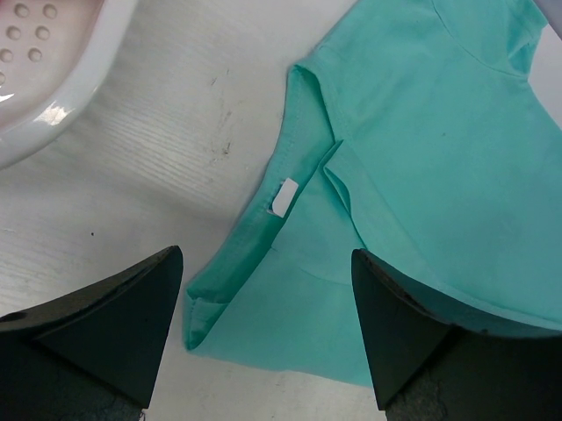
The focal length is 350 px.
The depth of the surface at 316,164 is 26 cm.
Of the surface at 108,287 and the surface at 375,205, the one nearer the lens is the surface at 108,287.
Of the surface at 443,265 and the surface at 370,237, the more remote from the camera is the surface at 443,265.
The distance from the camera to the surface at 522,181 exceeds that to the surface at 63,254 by 18 cm.
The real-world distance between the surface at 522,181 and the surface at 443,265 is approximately 15 cm.
